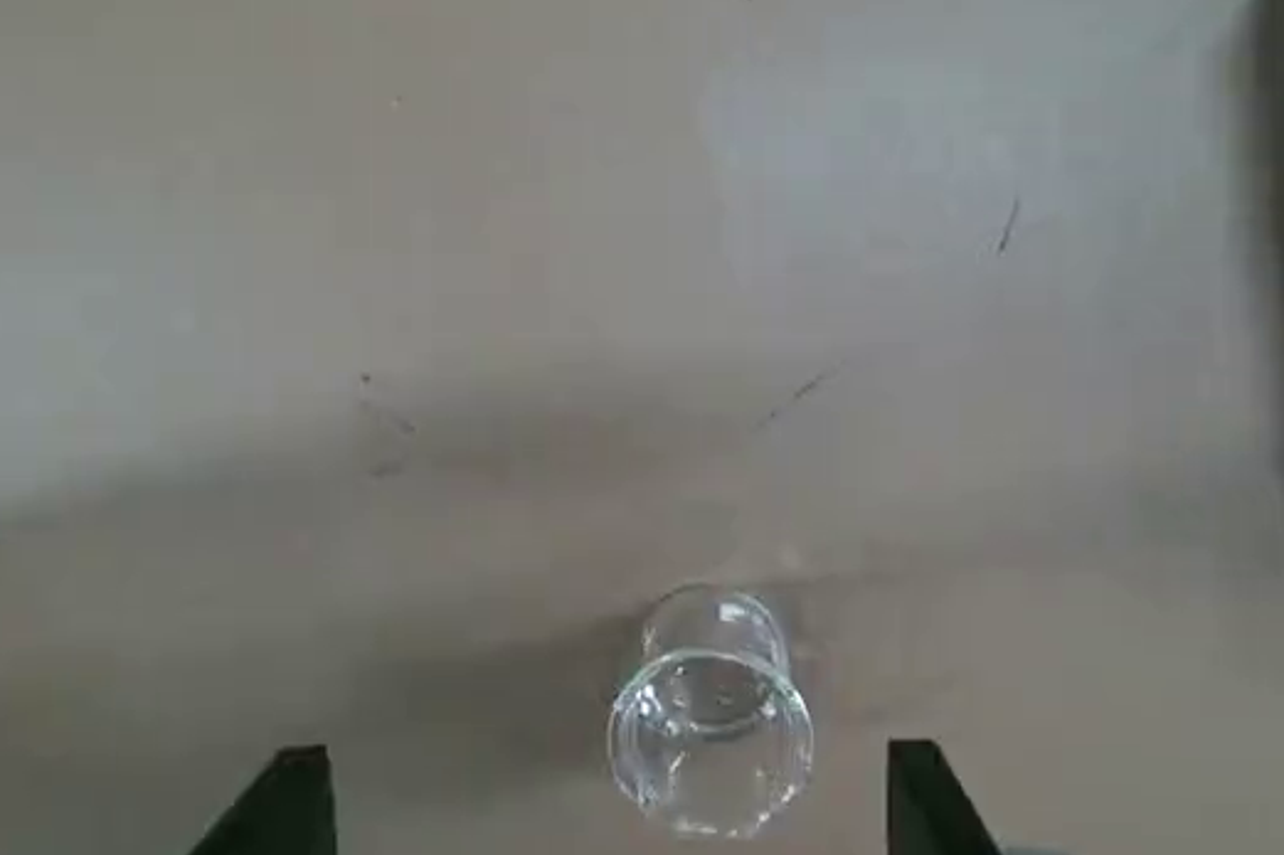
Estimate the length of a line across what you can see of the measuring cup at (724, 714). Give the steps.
Actual span ≈ 6.0 cm
Endpoints: (609, 714), (809, 714)
Span in pixels = 809 - 609 = 200 px
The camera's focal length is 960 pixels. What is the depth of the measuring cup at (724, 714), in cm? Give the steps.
Distance = focal length * actual span / span in pixels = 960 * 6.0 / 200 = 28.8 cm
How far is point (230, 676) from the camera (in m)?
0.298
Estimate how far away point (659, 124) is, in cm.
27.2
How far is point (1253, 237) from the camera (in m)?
0.270
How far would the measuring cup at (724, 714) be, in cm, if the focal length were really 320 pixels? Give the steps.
Distance = focal length * actual span / span in pixels = 320 * 6.0 / 200 = 9.6 cm
